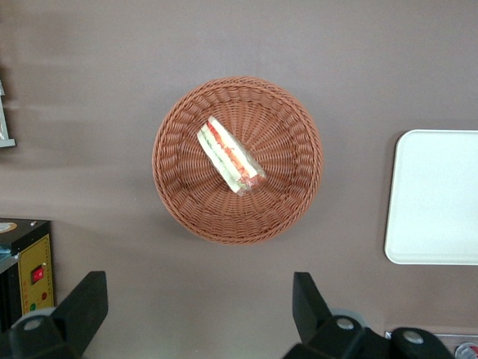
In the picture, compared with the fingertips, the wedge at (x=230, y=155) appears higher.
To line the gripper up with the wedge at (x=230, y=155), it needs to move 2.2 centimeters to the right.
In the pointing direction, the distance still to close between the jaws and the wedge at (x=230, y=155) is 34.5 centimeters.
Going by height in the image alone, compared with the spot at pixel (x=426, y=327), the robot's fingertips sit higher.
